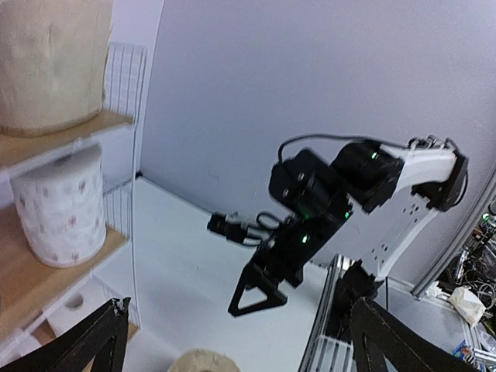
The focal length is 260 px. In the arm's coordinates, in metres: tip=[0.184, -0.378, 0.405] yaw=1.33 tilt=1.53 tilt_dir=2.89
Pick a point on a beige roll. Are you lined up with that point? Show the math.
Beige roll: at (54, 40)
Where the gripper would land if it went straight down: below the image
Error right in the image ≈ -0.159 m
Error up in the image ≈ 0.110 m
Image right, in the arm's axes = (cos(yaw), sin(yaw)) = (cos(1.33), sin(1.33)) = (0.238, 0.971)
Image up, in the arm's axes = (-sin(yaw), cos(yaw)) = (-0.971, 0.238)
Move = error right × image right + error up × image up = -0.159 × (0.238, 0.971) + 0.110 × (-0.971, 0.238) = (-0.145, -0.128) m
Goal = tip + move = (0.184, -0.378) + (-0.145, -0.128) = (0.039, -0.506) m
Distance to move = √((-0.145)² + (-0.128)²) = 0.193 m
Lined up (within 0.02 m)? 0.193 ≥ 0.02, so no
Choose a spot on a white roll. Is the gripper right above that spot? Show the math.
White roll: at (59, 195)
Where the gripper would land if it went straight down: below the image
Error right in the image ≈ -0.157 m
Error up in the image ≈ 0.117 m
Image right, in the arm's axes = (cos(yaw), sin(yaw)) = (cos(1.33), sin(1.33)) = (0.238, 0.971)
Image up, in the arm's axes = (-sin(yaw), cos(yaw)) = (-0.971, 0.238)
Move = error right × image right + error up × image up = -0.157 × (0.238, 0.971) + 0.117 × (-0.971, 0.238) = (-0.151, -0.125) m
Goal = tip + move = (0.184, -0.378) + (-0.151, -0.125) = (0.033, -0.503) m
Distance to move = √((-0.151)² + (-0.125)²) = 0.196 m
Lined up (within 0.02 m)? 0.196 ≥ 0.02, so no
